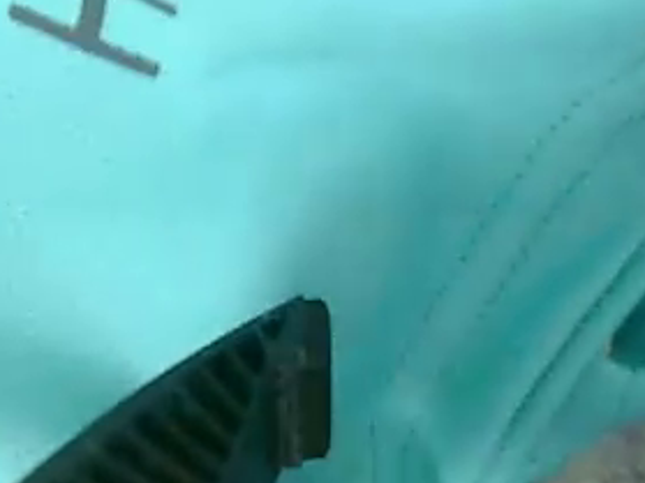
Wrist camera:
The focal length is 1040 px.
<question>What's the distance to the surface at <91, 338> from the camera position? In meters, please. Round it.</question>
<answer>0.14 meters</answer>
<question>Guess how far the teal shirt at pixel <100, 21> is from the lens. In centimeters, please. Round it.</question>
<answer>13 centimeters</answer>
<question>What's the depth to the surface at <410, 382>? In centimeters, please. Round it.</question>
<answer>14 centimeters</answer>
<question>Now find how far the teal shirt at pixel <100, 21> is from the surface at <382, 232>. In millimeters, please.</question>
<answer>44 millimeters</answer>
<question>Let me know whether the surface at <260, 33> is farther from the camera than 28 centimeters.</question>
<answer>Nope</answer>
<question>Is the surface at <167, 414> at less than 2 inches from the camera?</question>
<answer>Nope</answer>
